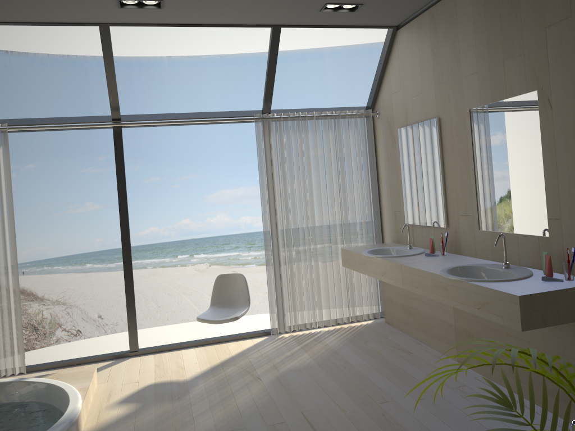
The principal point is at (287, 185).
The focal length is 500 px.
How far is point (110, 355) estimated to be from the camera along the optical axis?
4.38 metres

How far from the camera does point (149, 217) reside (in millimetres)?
14390

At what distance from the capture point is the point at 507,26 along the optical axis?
122 inches

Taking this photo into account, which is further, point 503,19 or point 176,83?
point 176,83

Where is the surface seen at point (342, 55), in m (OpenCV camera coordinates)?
(1.66, -3.93, 14.96)

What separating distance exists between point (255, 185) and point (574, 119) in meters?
12.5

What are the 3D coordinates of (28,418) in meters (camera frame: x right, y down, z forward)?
(-1.69, 1.52, 3.24)

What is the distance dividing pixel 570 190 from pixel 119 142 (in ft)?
11.6

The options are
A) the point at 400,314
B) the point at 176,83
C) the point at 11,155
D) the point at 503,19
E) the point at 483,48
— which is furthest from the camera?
the point at 176,83

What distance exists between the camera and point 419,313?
13.8ft

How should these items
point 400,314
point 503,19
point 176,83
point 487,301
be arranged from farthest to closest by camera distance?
1. point 176,83
2. point 400,314
3. point 503,19
4. point 487,301

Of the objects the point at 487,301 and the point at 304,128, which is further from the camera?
the point at 304,128

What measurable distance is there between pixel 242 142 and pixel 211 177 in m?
1.39

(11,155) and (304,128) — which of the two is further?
(11,155)

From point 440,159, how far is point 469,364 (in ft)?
9.14

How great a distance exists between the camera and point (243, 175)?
1491 centimetres

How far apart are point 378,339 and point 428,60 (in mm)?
2411

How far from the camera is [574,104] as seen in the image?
267cm

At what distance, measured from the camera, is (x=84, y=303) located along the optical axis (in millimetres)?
13675

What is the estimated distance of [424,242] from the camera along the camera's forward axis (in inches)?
169

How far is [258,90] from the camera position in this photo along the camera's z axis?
1496 centimetres

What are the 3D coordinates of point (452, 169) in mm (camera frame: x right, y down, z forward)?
(1263, -126, 3797)

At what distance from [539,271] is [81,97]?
13413mm
